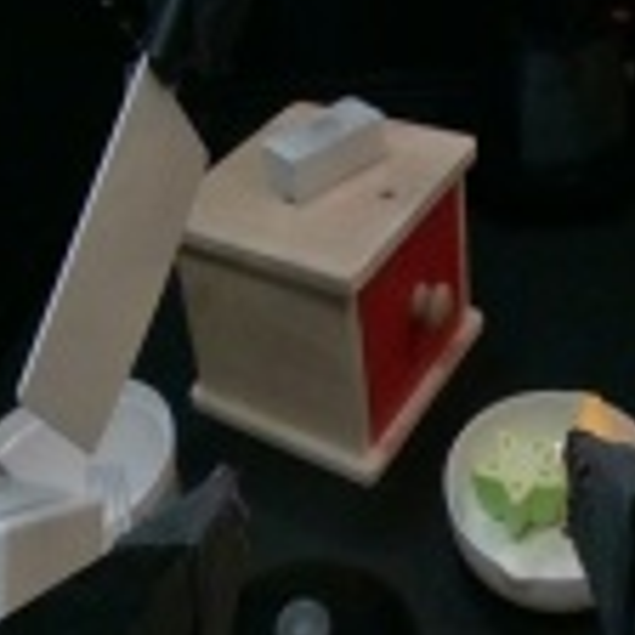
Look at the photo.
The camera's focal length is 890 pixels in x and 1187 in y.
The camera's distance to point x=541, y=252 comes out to 59.7 centimeters.
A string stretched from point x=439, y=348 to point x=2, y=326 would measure 30.8 centimeters.
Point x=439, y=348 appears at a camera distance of 52.0 centimeters.
